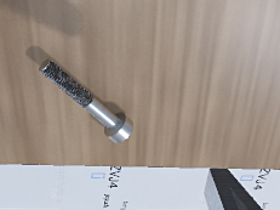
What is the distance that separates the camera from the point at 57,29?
0.441 feet

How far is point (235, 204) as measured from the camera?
100mm

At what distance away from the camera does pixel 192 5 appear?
13.8cm

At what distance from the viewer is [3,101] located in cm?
14.8

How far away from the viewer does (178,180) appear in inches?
7.44

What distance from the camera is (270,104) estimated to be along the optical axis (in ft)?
0.561

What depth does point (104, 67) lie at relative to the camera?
0.482 ft

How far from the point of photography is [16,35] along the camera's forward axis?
133mm

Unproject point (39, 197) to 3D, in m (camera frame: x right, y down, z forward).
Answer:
(-0.047, 0.042, 0.181)

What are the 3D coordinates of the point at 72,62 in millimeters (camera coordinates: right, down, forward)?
(-26, -16, 143)

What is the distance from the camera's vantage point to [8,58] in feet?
0.451
